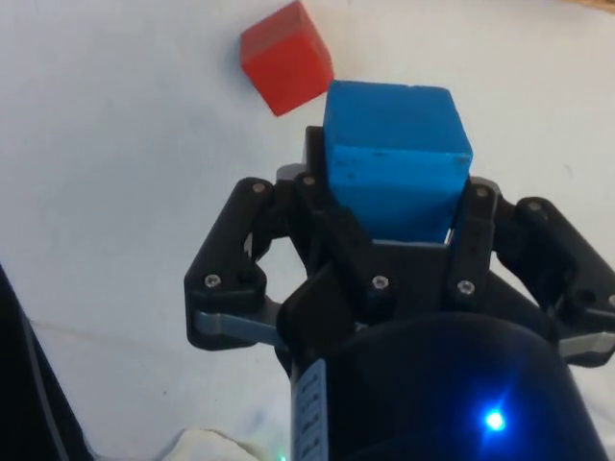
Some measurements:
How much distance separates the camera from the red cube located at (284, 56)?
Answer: 394 mm
